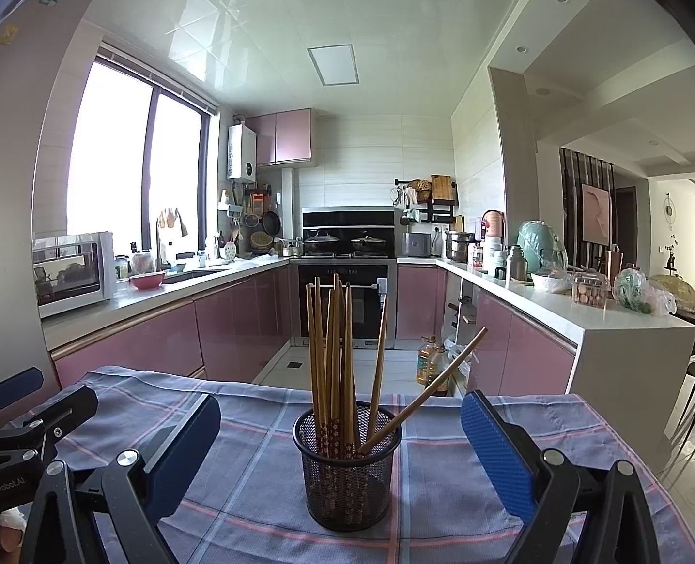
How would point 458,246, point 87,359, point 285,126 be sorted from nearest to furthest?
point 87,359 < point 458,246 < point 285,126

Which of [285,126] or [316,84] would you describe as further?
[285,126]

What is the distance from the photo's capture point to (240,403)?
1.326 feet

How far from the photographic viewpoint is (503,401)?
38.6cm

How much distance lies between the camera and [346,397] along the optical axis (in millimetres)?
247

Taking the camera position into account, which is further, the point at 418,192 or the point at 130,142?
the point at 418,192

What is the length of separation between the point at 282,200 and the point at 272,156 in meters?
0.486

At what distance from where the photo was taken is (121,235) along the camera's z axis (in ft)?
4.522

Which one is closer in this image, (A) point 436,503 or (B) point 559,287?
(A) point 436,503

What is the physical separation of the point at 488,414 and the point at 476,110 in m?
2.496

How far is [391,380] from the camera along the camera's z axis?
1.995 metres

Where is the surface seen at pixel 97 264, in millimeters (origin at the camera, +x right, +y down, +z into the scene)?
(-842, -87, 743)

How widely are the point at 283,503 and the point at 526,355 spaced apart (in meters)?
0.834

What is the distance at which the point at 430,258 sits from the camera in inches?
98.58

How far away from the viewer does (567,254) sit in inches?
111.27

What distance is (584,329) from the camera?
0.494 metres

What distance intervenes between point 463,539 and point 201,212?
2.650 metres

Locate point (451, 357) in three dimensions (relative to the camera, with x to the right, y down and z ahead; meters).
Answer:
(0.648, 0.453, 1.721)

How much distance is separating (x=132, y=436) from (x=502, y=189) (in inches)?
79.68

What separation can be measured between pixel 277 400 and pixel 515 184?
6.042ft

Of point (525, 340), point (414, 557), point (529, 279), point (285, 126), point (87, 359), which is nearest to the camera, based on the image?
point (414, 557)

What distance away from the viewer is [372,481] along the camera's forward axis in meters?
0.192

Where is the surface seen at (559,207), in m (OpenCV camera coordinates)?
(2.453, -0.941, 2.743)
